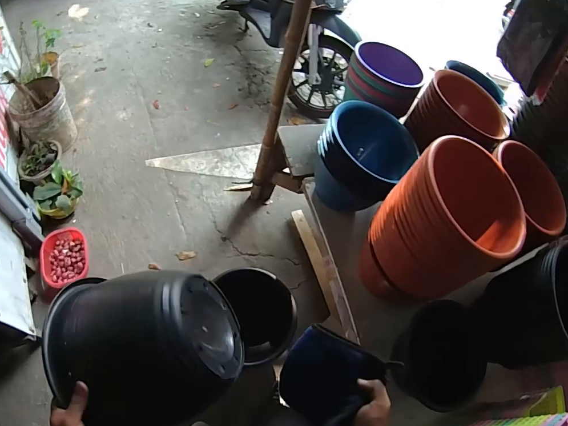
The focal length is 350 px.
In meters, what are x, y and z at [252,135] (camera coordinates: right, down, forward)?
(-0.160, -0.412, 1.843)

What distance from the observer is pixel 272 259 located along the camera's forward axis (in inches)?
60.80

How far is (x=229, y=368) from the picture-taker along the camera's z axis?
44.5cm

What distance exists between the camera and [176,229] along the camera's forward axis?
154.9 centimetres

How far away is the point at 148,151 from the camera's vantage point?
1.714 m

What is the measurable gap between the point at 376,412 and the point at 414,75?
1.073 m

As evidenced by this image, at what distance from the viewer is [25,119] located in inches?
52.10

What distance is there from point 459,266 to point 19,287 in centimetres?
143.0

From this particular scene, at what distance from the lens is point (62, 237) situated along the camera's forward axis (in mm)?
1358

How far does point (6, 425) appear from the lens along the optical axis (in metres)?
0.895

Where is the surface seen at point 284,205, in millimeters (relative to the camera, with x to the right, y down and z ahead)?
(4, -36, 1646)

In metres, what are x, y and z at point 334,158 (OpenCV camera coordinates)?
(0.141, -0.151, 0.967)

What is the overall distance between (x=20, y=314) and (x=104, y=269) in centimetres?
43.9

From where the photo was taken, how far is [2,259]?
3.183ft

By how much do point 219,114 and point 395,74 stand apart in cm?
113.2

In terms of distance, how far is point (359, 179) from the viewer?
0.998m

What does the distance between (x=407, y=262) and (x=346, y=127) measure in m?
0.465
